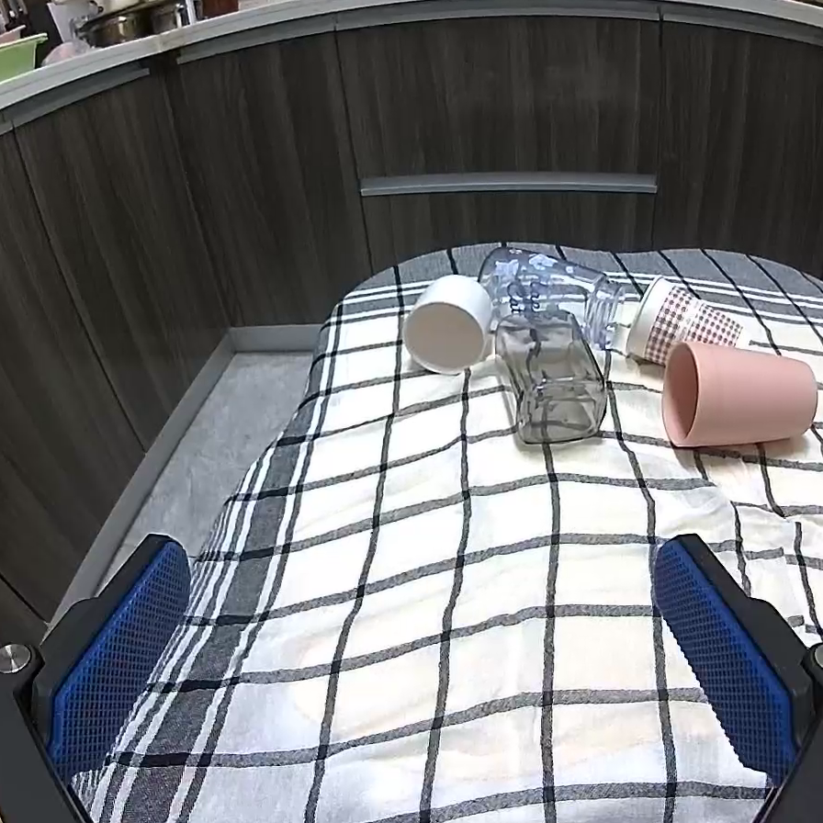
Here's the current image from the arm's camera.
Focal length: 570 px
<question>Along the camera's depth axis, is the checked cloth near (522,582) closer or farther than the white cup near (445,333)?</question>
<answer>Closer.</answer>
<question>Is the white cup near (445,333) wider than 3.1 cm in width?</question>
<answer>Yes.</answer>
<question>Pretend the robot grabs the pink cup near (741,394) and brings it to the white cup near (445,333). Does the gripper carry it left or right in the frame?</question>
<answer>Left.</answer>
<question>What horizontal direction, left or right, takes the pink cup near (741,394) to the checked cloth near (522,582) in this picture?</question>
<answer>Left.</answer>
